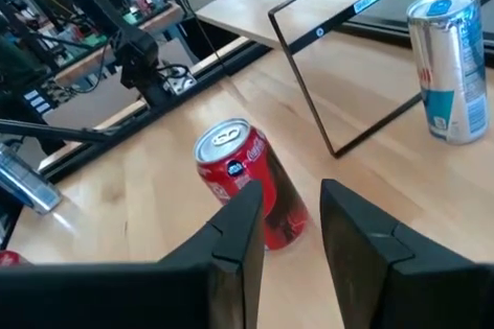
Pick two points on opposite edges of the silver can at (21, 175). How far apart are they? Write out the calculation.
Physical size ≈ 5.2 cm
Opposite edges: (8, 191), (29, 167)
Size in the image = √((29 - 8)² + (191 - 167)²) = 32 px
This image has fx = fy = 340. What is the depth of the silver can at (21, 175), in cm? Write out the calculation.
Depth = focal length × physical size / size in the image = 340 × 5.2 / 32 = 55.2 cm
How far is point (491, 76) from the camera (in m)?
0.381
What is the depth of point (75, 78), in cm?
200.6
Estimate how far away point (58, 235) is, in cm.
53.0
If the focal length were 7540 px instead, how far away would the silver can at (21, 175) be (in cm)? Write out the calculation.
Depth = focal length × physical size / size in the image = 7540 × 5.2 / 32 = 1225.2 cm
